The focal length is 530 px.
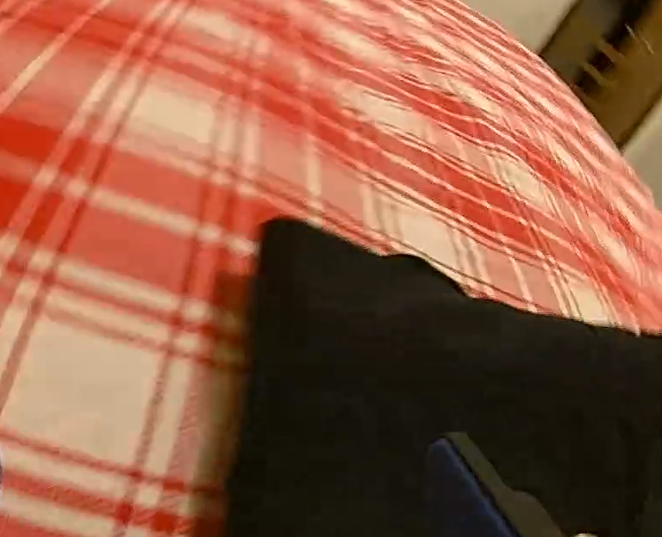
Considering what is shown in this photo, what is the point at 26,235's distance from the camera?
0.175 metres

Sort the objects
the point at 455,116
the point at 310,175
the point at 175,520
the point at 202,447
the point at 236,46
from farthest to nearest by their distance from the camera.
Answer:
the point at 455,116 → the point at 236,46 → the point at 310,175 → the point at 202,447 → the point at 175,520

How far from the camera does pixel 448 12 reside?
118.9 centimetres

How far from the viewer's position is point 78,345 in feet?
0.533

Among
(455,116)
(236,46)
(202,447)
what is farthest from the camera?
(455,116)

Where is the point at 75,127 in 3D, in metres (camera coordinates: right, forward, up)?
(-0.119, 0.225, 0.070)

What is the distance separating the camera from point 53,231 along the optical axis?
183mm

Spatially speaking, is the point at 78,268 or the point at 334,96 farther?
the point at 334,96

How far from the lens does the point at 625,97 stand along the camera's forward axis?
243.7 centimetres

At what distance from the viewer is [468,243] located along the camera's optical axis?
0.360m

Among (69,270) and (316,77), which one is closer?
(69,270)

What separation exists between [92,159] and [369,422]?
0.537 ft

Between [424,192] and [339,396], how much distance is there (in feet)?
0.772

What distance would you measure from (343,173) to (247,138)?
0.068 meters

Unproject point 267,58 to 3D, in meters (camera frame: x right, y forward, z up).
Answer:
(-0.045, 0.400, 0.170)

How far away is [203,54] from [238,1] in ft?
0.557

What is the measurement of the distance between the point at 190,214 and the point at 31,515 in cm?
14.4

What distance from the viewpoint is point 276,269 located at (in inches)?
8.15

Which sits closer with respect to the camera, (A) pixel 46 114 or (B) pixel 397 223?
(A) pixel 46 114

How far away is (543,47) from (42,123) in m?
2.734

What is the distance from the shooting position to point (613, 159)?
990mm

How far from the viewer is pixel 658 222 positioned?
0.876 metres

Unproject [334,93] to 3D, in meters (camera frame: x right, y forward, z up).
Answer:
(0.007, 0.426, 0.146)
